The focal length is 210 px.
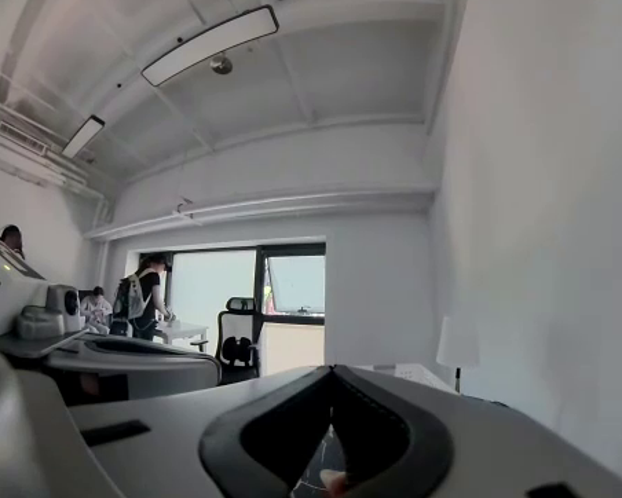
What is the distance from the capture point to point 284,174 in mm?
2283

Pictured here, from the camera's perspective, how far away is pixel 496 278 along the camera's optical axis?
71.0 cm

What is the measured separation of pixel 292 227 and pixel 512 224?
75.71 inches

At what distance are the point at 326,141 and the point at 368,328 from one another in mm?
2058

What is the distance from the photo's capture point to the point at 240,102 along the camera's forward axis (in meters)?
2.215

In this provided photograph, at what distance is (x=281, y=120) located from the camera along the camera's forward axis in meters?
2.454

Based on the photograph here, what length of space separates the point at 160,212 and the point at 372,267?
2.470 metres

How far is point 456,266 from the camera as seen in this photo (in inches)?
46.16

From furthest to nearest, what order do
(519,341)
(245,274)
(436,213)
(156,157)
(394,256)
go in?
(156,157), (245,274), (394,256), (436,213), (519,341)

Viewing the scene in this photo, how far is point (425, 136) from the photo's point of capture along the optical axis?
1.941 meters

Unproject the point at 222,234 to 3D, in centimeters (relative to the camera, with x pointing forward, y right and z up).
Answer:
(254.2, -110.8, 18.7)

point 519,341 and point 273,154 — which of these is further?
point 273,154

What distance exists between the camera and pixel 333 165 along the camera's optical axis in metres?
2.134

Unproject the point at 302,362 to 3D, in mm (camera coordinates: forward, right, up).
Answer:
(2165, -123, -1280)

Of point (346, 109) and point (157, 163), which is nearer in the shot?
point (346, 109)

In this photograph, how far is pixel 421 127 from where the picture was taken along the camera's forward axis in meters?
1.983

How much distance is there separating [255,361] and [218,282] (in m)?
1.322

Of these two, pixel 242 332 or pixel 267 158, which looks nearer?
pixel 242 332

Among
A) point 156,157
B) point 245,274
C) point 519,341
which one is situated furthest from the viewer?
point 156,157

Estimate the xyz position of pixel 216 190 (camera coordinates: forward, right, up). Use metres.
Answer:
(2.533, -1.194, 0.742)

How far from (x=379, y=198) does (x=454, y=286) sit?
0.965 metres

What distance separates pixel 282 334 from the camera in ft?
7.559

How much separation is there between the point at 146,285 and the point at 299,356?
1717 millimetres
